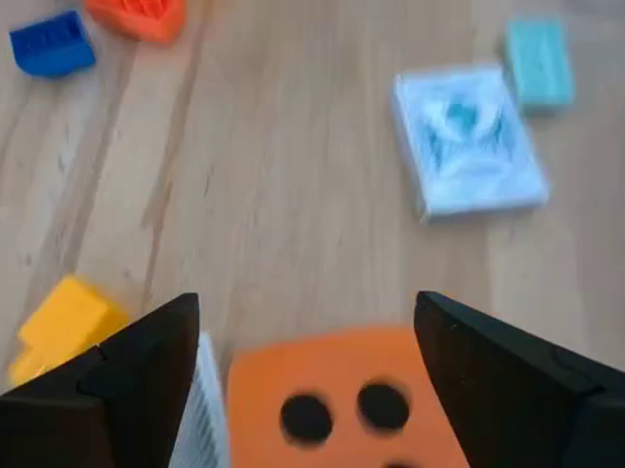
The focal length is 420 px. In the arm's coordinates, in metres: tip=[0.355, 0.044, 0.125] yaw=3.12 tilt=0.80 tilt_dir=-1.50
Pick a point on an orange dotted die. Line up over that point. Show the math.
Orange dotted die: pixel (149, 20)
Going straight down, the gripper lands at: (305, 366)
Error right in the picture: about -0.098 m
Error up in the picture: about 0.224 m
Picture right, in the arm's axes = (cos(yaw), sin(yaw)) = (cos(3.12), sin(3.12)) = (-1.000, 0.022)
Picture up, in the arm's axes = (-sin(yaw), cos(yaw)) = (-0.022, -1.000)
Move = error right * picture right + error up * picture up = -0.098 * (-1.000, 0.022) + 0.224 * (-0.022, -1.000) = (0.093, -0.226) m
Goal = tip + move = (0.355, 0.044) + (0.093, -0.226) = (0.448, -0.182) m
Distance to move = sqrt(0.093^2 + (-0.226)^2) = 0.244 m
Already lined up (within 0.02 m)? 0.244 >= 0.02, so no
